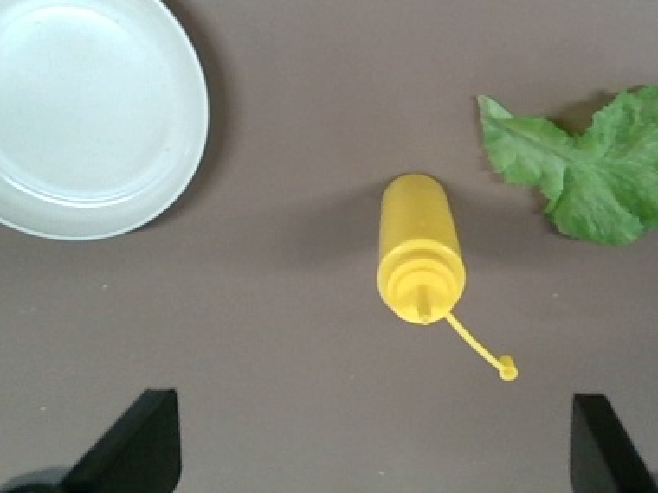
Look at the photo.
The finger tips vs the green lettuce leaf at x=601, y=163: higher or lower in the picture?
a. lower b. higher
a
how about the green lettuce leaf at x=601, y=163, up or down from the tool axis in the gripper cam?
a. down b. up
b
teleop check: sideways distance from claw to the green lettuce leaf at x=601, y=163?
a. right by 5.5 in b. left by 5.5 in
a
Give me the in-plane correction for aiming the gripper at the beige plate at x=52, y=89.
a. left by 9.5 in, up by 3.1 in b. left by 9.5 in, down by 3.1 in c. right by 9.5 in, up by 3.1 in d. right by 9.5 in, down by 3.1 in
a
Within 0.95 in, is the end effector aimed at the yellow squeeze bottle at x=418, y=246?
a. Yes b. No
a
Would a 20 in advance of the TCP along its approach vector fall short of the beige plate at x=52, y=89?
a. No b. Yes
a
